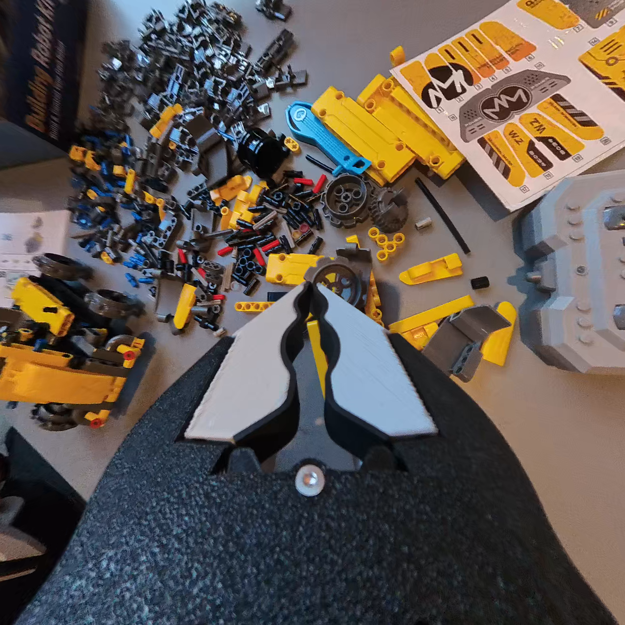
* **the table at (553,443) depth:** 15.6 centimetres.
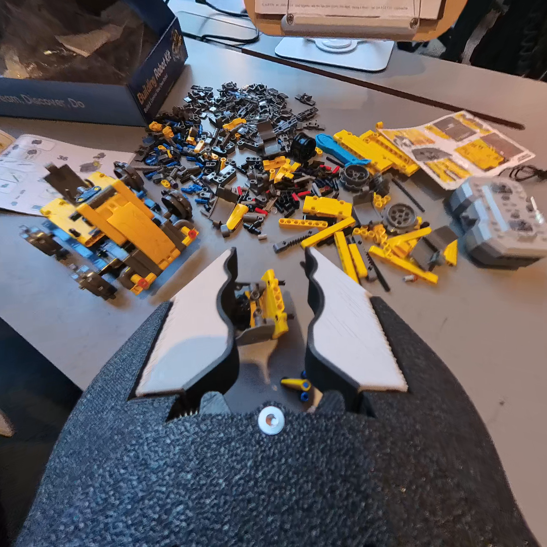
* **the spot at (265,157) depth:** 30.8 centimetres.
